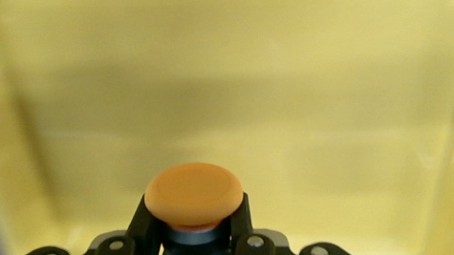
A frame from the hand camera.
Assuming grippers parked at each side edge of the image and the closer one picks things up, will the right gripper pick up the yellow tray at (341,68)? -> yes
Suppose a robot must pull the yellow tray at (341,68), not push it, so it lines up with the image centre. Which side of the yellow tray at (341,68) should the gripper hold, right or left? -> left
